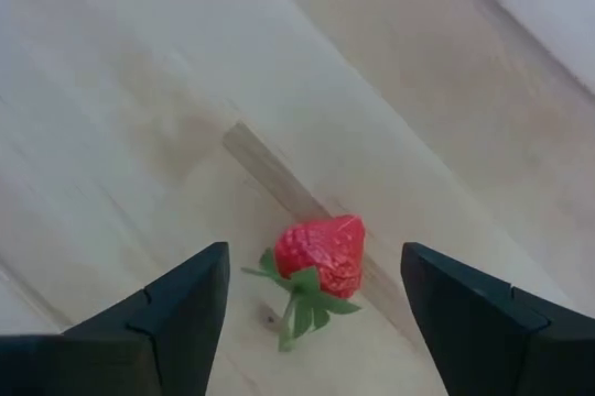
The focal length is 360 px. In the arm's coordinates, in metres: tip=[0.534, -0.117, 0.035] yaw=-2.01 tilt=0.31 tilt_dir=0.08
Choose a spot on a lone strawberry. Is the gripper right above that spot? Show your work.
Lone strawberry: at (320, 256)
Going straight down, the gripper lands at: (327, 249)
Offset right in the picture ≈ -0.002 m
Offset up in the picture ≈ -0.002 m
Picture right, in the arm's axes = (cos(yaw), sin(yaw)) = (cos(-2.01), sin(-2.01)) = (-0.425, -0.905)
Picture up, in the arm's axes = (-sin(yaw), cos(yaw)) = (0.905, -0.425)
Move = offset right * picture right + offset up * picture up = -0.002 * (-0.425, -0.905) + (-0.002) * (0.905, -0.425) = (-0.001, 0.003) m
Goal = tip + move = (0.534, -0.117) + (-0.001, 0.003) = (0.533, -0.114) m
Length of the move = sqrt((-0.001)^2 + 0.003^2) = 0.003 m
Lined up (within 0.02 m)? 0.003 < 0.02, so yes
